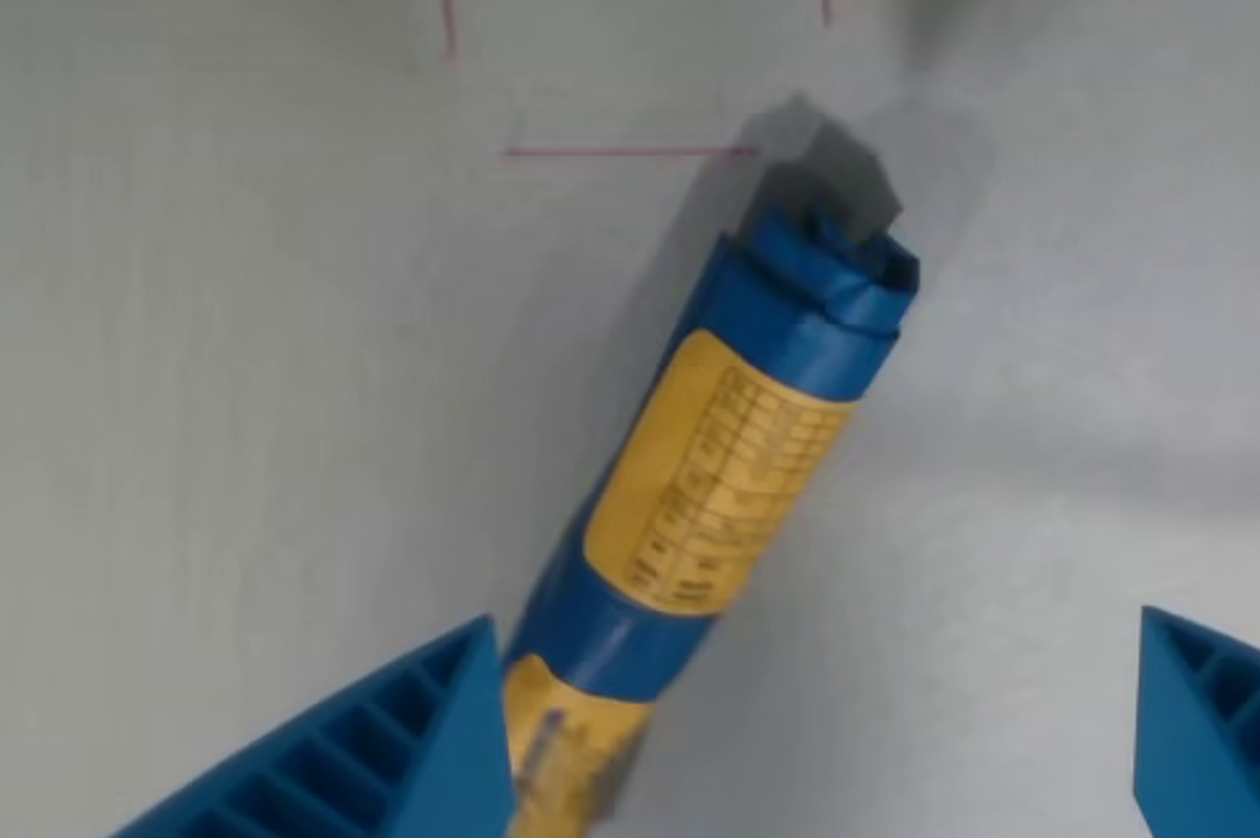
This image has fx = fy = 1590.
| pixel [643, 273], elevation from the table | 0.000 metres |
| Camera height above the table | 0.294 metres |
